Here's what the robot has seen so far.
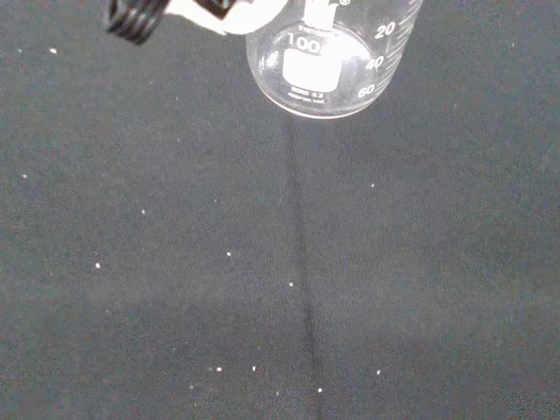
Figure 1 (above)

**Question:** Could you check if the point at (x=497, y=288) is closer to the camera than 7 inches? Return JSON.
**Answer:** {"estimate": false}

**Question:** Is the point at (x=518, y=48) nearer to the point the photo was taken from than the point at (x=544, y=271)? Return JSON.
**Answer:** {"estimate": false}

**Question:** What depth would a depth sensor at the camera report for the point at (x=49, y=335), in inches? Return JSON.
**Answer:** {"estimate_in": 8.7}

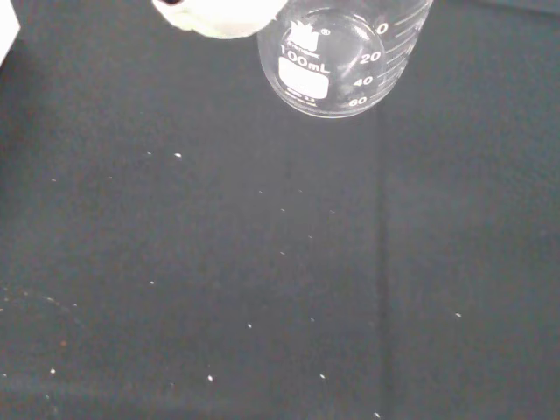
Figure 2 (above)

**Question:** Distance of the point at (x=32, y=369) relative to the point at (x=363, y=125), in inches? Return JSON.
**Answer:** {"estimate_in": 9.9}

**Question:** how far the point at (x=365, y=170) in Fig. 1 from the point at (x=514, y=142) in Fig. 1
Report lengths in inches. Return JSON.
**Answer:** {"estimate_in": 4.0}

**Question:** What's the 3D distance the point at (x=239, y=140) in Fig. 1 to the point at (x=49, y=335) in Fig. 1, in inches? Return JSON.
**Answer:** {"estimate_in": 5.4}

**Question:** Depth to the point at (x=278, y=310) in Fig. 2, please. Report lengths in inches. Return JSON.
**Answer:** {"estimate_in": 11.7}

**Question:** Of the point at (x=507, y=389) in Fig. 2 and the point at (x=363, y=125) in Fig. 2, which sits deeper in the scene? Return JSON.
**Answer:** {"estimate": "point at (x=363, y=125) in Fig. 2"}

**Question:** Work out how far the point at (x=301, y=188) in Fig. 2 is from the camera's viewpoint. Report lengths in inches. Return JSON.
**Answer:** {"estimate_in": 13.4}

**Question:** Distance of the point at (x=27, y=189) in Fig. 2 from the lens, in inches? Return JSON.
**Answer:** {"estimate_in": 12.4}

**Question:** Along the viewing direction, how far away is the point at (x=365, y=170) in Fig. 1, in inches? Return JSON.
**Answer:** {"estimate_in": 11.7}

